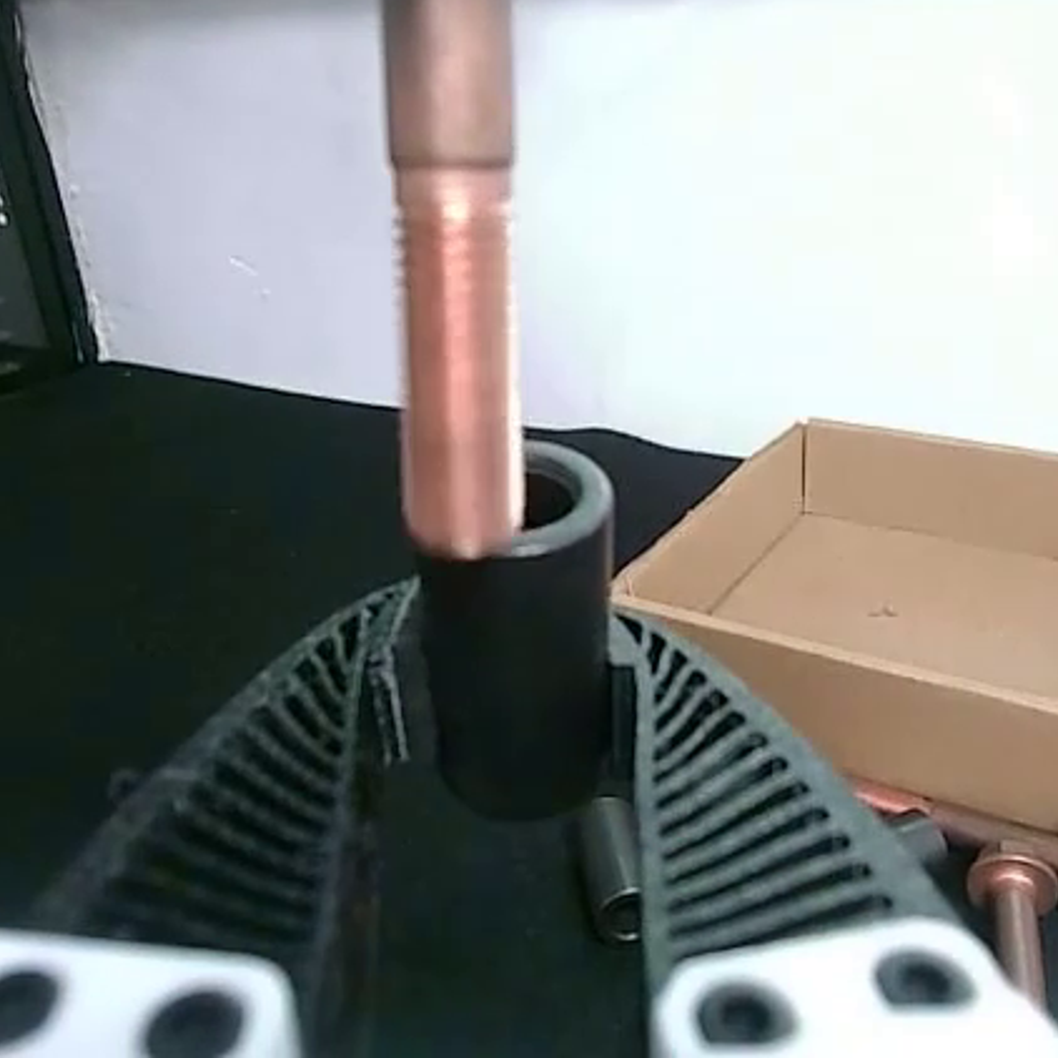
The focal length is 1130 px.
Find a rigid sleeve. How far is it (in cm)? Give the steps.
Position in the image: (512, 645)
Edge pixels: (419, 631), (607, 631)
Span in the image = 607 − 419 = 188 px
True span ≈ 1.9 cm
Depth = focal length × true span / span in the image = 1130 × 1.9 / 188 = 11.4 cm
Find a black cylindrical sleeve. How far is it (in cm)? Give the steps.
Position in the image: (512, 708)
Edge pixels: (419, 630), (607, 633)
Span in the image = √((607 − 419)² + (633 − 630)²) = 188 px
True span ≈ 1.9 cm
Depth = focal length × true span / span in the image = 1130 × 1.9 / 188 = 11.4 cm
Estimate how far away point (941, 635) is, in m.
0.376
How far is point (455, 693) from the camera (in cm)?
11.2
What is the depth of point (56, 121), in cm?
70.0
